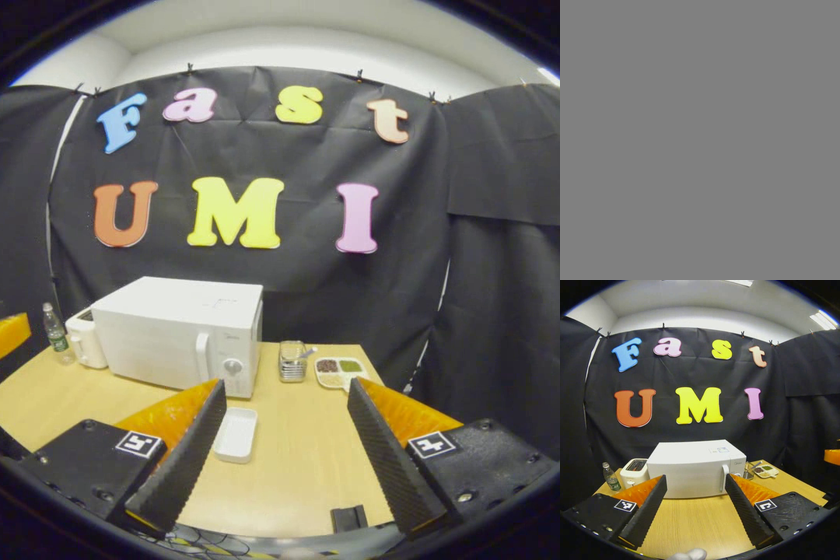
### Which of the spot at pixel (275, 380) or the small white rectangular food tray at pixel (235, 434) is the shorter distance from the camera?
The small white rectangular food tray at pixel (235, 434)

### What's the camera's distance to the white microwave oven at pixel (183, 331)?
0.505 m

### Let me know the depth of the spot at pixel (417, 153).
0.831 m

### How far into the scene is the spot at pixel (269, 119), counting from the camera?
0.825 m

